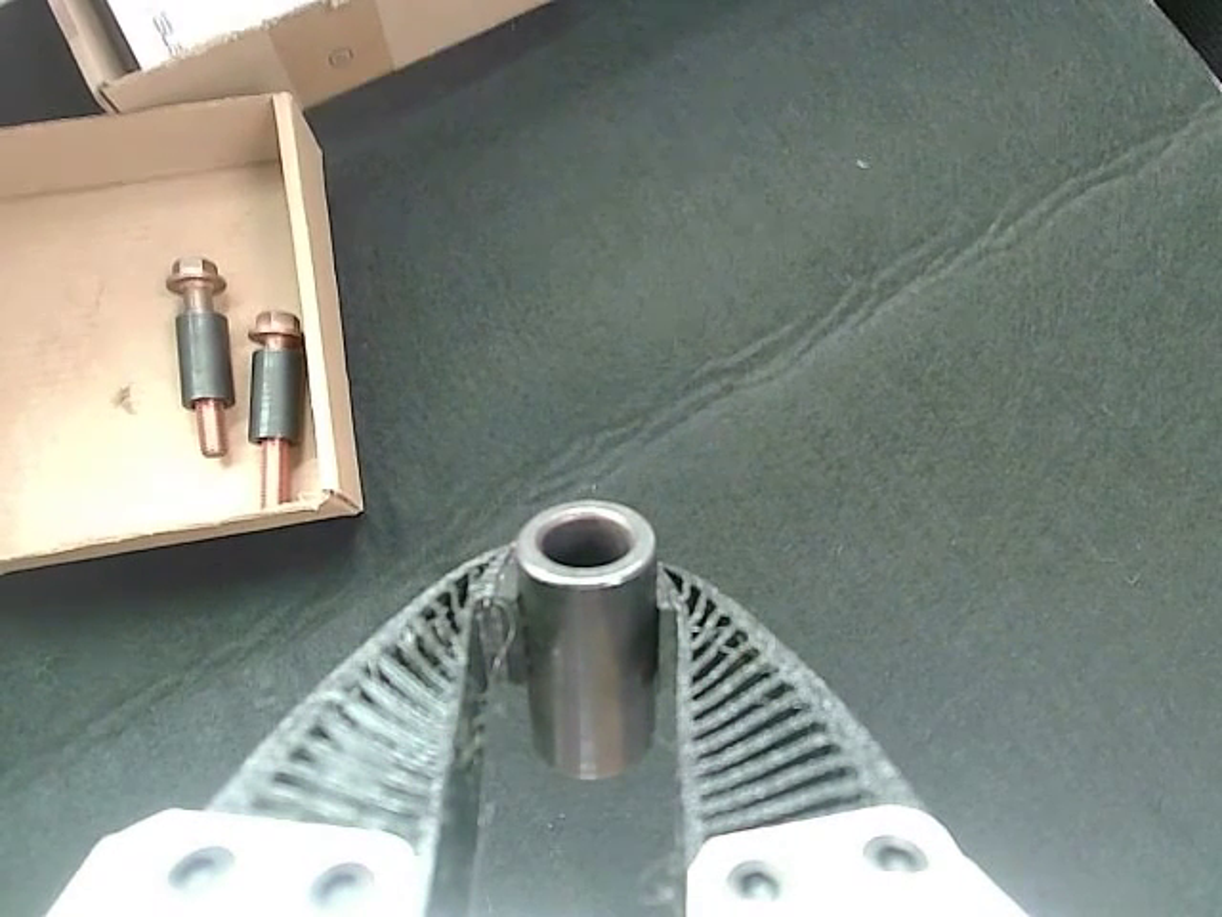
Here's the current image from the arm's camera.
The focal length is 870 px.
Q1. the dark sleeve at pixel x=589, y=658, width
In mm, please.
A1. approximately 22 mm

Q2. How long is the dark sleeve at pixel x=589, y=658 in actual size in mm?
A2. approximately 41 mm

